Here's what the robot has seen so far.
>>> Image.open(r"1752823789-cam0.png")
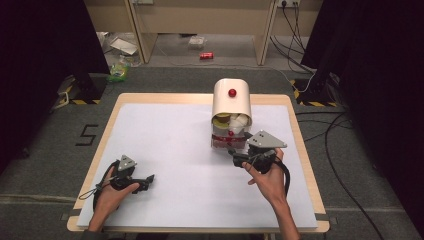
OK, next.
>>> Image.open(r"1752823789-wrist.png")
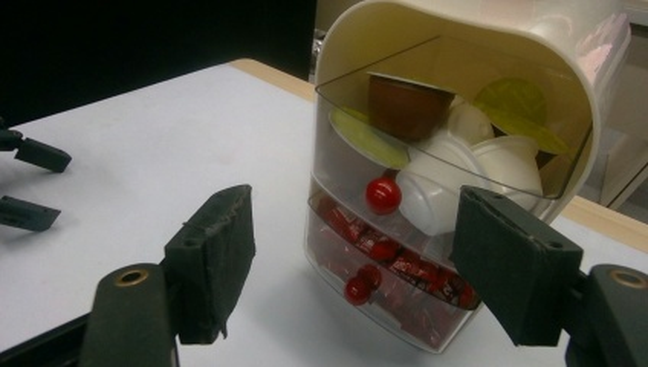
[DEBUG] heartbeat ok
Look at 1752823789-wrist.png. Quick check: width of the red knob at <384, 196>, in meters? About 0.016 m.
